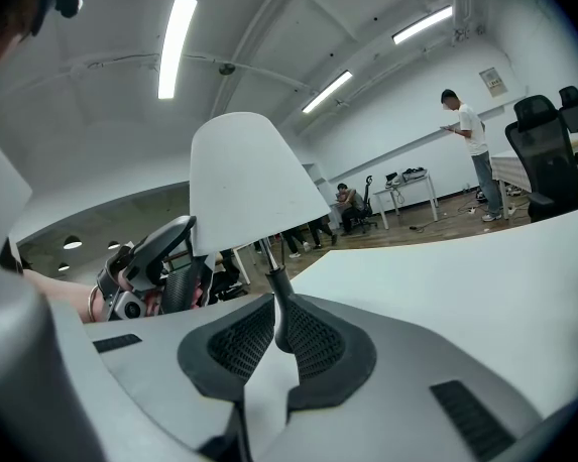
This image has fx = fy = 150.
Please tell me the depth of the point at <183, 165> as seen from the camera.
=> 232.9 centimeters
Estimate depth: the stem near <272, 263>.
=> 24.4 centimeters
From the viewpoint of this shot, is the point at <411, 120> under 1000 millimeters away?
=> no
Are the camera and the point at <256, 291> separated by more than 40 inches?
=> yes
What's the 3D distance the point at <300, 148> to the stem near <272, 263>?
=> 479.5 centimeters
